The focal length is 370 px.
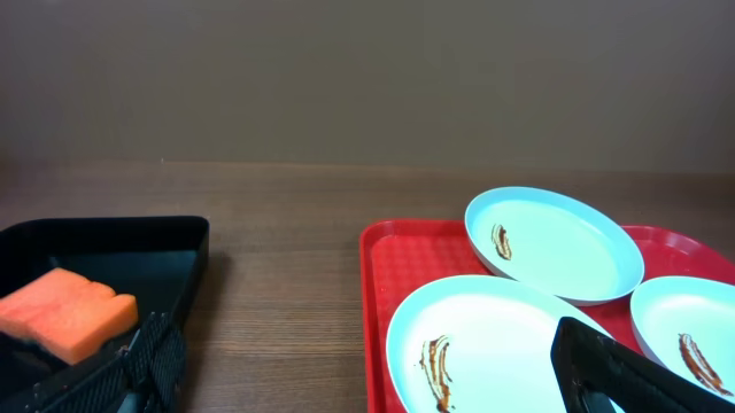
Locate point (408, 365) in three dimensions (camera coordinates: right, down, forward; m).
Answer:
(0.029, 0.115, 0.270)

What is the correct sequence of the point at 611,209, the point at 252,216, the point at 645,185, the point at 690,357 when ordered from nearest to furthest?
the point at 690,357
the point at 252,216
the point at 611,209
the point at 645,185

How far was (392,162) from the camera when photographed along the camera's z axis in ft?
2.002

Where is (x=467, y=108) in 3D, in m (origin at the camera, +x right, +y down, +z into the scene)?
(0.154, -0.154, 0.576)

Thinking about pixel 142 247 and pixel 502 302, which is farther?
pixel 142 247

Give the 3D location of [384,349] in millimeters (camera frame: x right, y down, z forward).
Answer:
(12, 109, 285)

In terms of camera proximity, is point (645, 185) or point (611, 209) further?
point (645, 185)

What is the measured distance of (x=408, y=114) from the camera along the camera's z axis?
0.573m

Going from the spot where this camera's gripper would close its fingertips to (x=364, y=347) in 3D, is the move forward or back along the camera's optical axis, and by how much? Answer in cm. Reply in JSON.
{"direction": "forward", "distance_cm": 17.9}

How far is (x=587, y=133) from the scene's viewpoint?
2.001 ft

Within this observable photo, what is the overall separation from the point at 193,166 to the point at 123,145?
116 mm

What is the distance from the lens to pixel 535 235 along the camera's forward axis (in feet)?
1.396

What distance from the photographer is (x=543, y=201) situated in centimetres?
47.3

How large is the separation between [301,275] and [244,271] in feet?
0.184

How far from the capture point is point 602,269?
38.2 cm

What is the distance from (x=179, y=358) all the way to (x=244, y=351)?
0.203m

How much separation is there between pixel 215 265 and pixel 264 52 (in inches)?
12.23

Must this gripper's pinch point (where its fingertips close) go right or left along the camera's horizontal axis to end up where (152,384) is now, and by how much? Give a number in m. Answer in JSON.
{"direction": "left", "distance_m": 0.048}

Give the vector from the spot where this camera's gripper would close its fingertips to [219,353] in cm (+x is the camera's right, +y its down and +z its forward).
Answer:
(-11.0, 7.5, 18.2)

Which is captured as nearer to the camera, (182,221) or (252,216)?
(182,221)

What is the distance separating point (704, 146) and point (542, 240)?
46.3 centimetres

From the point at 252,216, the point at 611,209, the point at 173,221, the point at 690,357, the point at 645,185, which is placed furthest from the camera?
the point at 645,185

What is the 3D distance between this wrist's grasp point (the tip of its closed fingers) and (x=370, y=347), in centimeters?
19.4

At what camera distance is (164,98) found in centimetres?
53.3

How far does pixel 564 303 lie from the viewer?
1.041ft

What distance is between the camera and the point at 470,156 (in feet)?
2.023

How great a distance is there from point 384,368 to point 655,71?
616 mm
